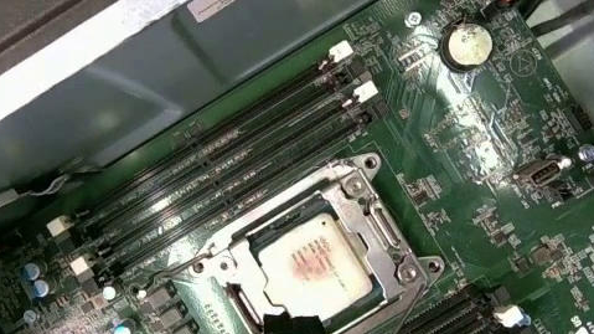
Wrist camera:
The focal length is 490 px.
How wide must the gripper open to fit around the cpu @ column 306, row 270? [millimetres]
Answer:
About 44 millimetres
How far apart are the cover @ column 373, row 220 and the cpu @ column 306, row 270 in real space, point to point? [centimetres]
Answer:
About 3.8 centimetres
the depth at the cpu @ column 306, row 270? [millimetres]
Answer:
About 221 millimetres
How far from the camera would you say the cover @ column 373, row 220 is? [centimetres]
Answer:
About 22.1 centimetres
